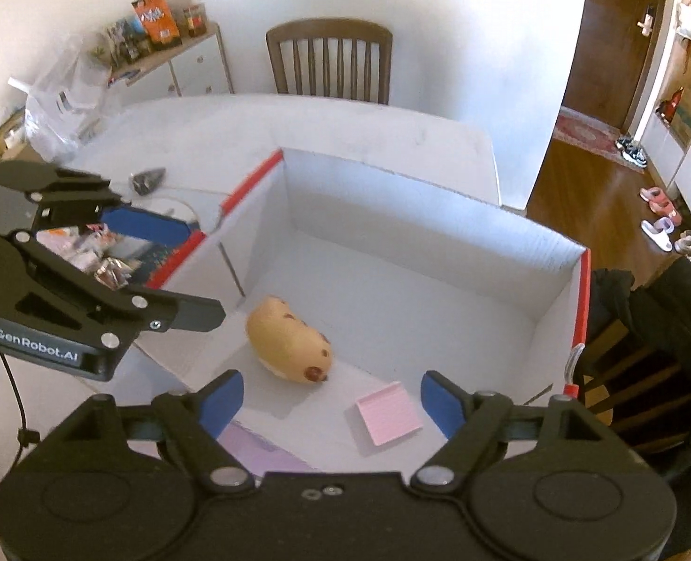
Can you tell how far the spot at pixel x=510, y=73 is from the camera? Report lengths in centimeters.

92.0 cm.

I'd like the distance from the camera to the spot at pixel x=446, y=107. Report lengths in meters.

1.118 m.

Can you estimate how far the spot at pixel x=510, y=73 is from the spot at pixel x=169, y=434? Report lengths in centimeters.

126.9 cm.

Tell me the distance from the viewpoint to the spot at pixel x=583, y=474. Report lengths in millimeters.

47 mm.

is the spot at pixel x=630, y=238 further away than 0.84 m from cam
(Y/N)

Y.

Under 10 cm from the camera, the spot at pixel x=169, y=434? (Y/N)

Y.

